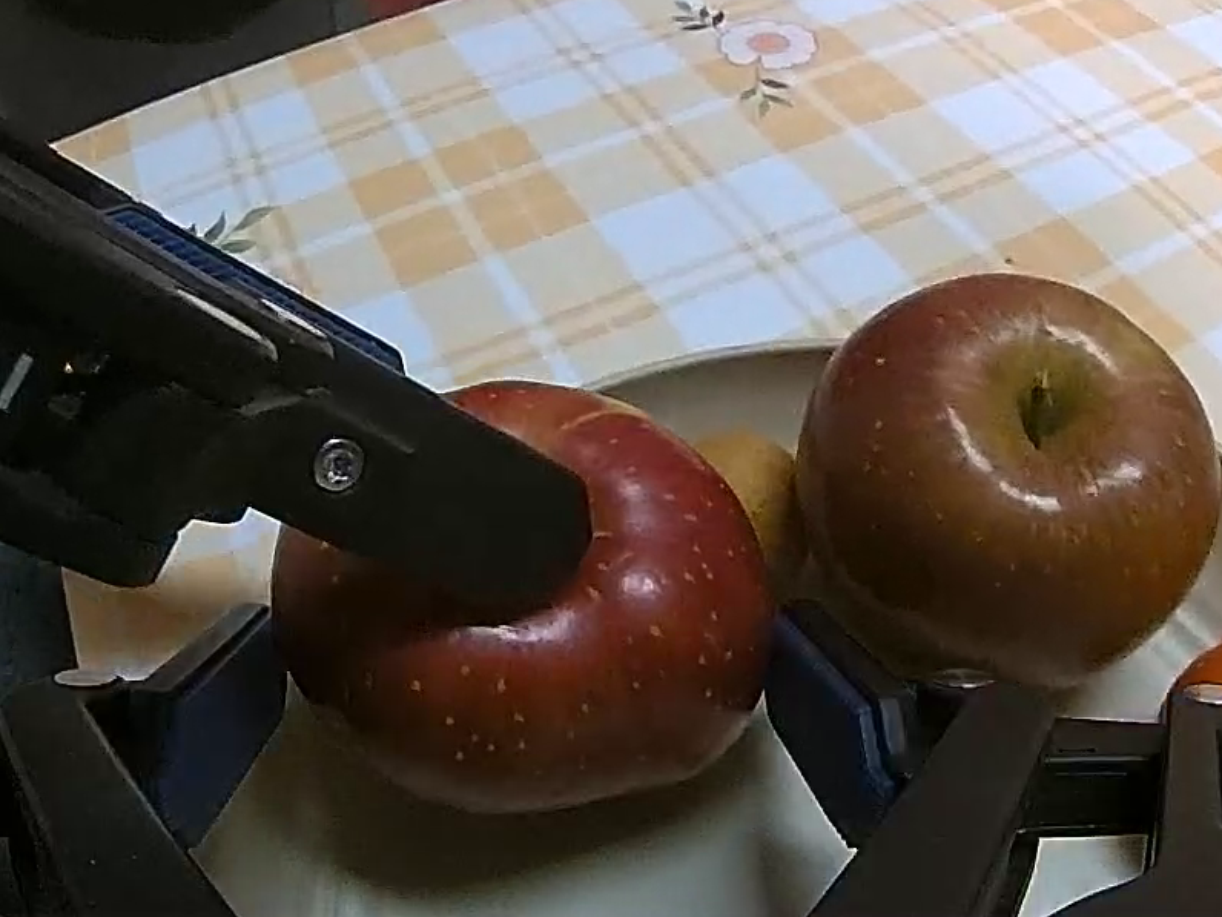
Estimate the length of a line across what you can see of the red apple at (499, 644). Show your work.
Real span ≈ 5.3 cm
Opposite edges: (363, 752), (716, 473)
Span in the image = √((716 − 363)² + (752 − 473)²) = 450 px
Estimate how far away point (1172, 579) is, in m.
0.14
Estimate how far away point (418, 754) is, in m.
0.12
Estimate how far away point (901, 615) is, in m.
0.15
